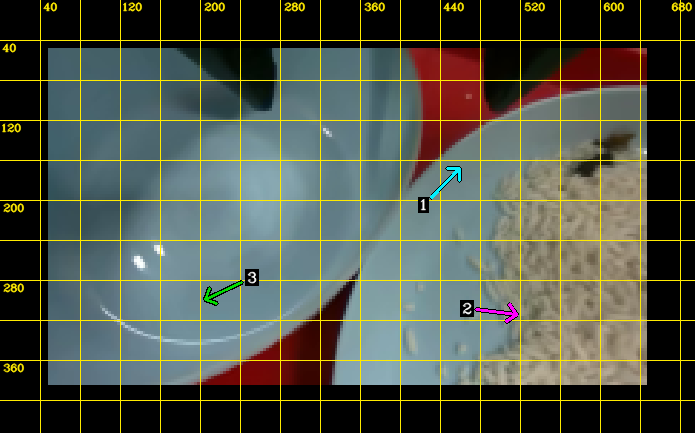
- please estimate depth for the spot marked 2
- approximately 10.7 cm
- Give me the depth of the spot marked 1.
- approximately 12.4 cm
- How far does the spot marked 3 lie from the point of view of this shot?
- approximately 11.4 cm
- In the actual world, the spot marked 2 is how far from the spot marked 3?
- approximately 9.1 cm
